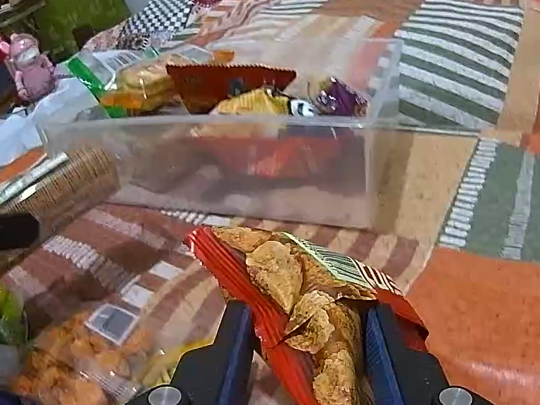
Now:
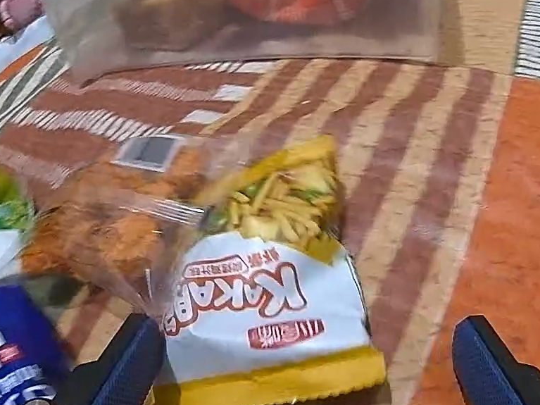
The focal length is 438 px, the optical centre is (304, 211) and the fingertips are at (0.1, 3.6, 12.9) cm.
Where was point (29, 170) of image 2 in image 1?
[26, 285]
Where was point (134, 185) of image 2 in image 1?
[94, 351]
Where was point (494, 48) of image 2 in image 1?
[426, 212]
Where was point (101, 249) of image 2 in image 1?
[60, 401]
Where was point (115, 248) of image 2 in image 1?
[70, 402]
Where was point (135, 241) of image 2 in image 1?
[84, 400]
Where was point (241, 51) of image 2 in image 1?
[207, 202]
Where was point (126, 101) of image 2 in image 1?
[107, 239]
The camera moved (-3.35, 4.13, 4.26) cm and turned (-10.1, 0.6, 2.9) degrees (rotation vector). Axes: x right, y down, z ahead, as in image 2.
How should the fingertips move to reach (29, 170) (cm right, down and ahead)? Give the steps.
Same point in image 1: (26, 285)
Lens distortion: too large to triangulate
Estimated depth: about 21.9 cm
Right of the camera: about -16.1 cm
Down from the camera: about -2.4 cm
From the fingertips = (right, down, depth) - fingertips = (-16.1, -2.4, 21.9) - (0.1, 3.6, 12.9) = (-16.2, -6.0, 9.0) cm
Between the fingers? no
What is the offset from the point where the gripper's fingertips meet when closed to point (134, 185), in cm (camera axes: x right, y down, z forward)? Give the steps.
Same point in image 1: (94, 351)
Lens distortion: too large to triangulate
Estimated depth: about 14.5 cm
Right of the camera: about -6.0 cm
Down from the camera: about -0.9 cm
From the fingertips = (right, down, depth) - fingertips = (-6.0, -0.9, 14.5) - (0.1, 3.6, 12.9) = (-6.1, -4.5, 1.6) cm
Between the fingers? no
